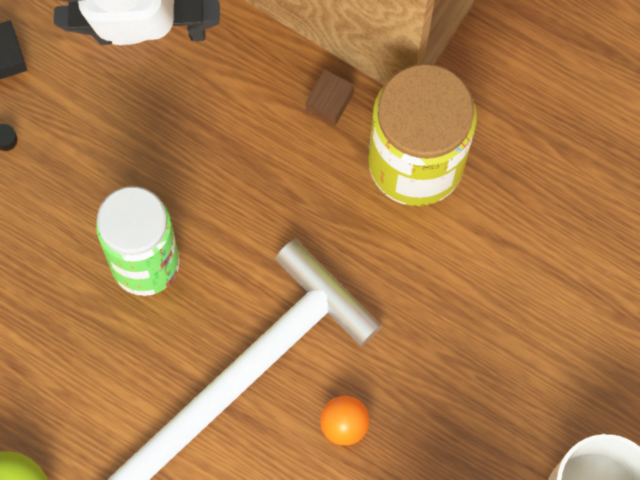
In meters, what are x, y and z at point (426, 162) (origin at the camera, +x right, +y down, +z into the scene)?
(0.090, -0.065, 1.711)

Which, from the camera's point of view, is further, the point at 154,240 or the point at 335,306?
the point at 335,306

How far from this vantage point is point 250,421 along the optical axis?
1.791 metres

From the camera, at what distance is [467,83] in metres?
1.873

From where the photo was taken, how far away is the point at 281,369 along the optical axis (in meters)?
1.803

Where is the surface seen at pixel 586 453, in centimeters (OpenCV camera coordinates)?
(23.4, 18.7, 177.7)

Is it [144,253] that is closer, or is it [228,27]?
[144,253]

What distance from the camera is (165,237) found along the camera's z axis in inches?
66.69

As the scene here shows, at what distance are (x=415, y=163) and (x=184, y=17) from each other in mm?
304

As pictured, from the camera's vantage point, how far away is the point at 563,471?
5.834 feet

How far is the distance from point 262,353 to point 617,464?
327mm

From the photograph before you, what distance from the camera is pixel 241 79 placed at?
1872 mm

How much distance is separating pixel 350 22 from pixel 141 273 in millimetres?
286

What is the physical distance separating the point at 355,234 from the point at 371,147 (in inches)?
3.62

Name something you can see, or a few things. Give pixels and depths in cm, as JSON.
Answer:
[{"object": "hammer", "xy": [258, 357], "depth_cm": 178.0}, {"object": "ball", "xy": [344, 420], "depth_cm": 174.9}]

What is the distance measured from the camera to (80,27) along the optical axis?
58.92 inches

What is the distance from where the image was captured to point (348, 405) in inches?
69.09
